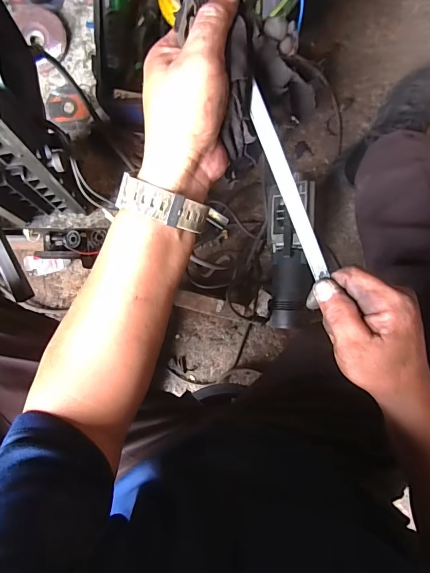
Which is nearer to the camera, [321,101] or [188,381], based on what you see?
[188,381]

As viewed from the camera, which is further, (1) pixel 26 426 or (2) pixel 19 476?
(1) pixel 26 426

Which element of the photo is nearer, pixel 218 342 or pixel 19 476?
pixel 19 476

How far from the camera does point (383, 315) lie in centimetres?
30.3

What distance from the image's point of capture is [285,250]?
2.536ft

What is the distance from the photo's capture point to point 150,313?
298 millimetres

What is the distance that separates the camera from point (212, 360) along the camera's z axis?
82.9 centimetres

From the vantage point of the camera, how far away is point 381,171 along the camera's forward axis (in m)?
0.735

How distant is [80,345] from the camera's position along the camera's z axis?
0.945 feet

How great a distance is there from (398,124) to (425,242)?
325 millimetres

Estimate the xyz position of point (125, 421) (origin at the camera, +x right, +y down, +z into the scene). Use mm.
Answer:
(-80, 120, 305)

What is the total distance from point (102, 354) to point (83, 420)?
2.17 inches

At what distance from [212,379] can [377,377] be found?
21.90 inches

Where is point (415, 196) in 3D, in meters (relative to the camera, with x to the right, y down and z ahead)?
(0.308, -0.133, 0.637)

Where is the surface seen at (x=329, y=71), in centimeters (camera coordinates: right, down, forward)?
(24.3, -46.4, 90.2)

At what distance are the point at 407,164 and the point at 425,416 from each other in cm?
51.9

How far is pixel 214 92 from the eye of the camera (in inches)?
10.42

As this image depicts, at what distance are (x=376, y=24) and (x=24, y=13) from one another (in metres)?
0.752

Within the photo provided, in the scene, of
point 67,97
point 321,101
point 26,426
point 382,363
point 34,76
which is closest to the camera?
point 26,426

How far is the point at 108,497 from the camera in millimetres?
283

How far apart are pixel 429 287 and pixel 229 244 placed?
1.388 feet

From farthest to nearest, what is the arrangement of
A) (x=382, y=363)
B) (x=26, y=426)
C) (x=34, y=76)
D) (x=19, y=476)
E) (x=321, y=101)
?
1. (x=321, y=101)
2. (x=34, y=76)
3. (x=382, y=363)
4. (x=26, y=426)
5. (x=19, y=476)

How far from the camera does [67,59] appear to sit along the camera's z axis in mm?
561
